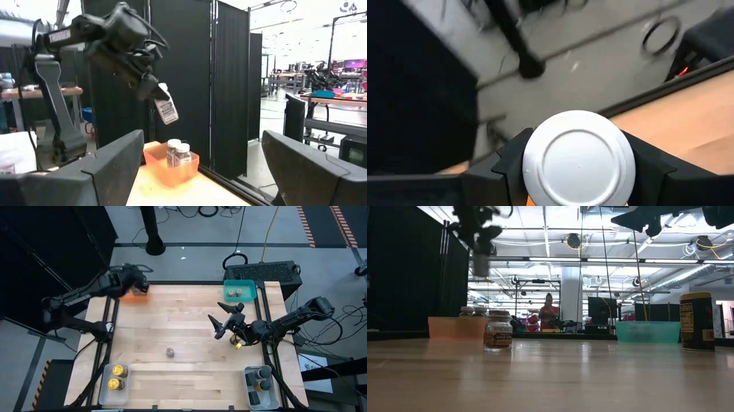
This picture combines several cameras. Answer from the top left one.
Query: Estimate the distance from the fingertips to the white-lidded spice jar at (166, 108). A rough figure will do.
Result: Roughly 389 mm
